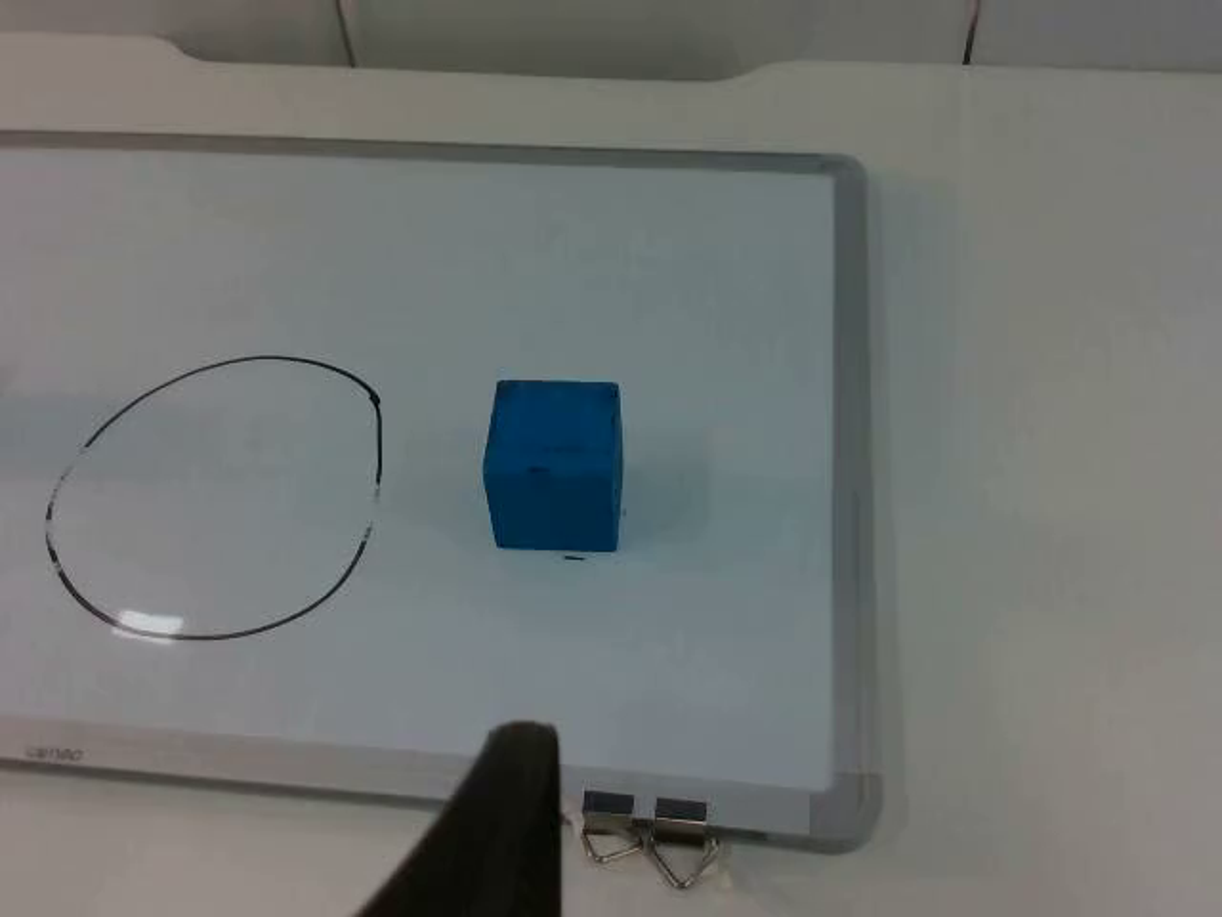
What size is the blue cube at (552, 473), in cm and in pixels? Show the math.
Actual size: about 6.6 cm
Endpoints: (550, 548), (555, 382)
Size in the image = sqrt((555 - 550)^2 + (548 - 382)^2) = 166 px
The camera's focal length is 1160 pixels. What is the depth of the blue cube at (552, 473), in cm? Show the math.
Distance from the camera = focal length * actual size / size in the image = 1160 * 6.6 / 166 = 46.1 cm
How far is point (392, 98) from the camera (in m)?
0.698
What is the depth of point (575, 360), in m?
0.534
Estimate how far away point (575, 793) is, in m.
0.397
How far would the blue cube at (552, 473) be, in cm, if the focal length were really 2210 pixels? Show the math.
Distance from the camera = focal length * actual size / size in the image = 2210 * 6.6 / 166 = 87.9 cm
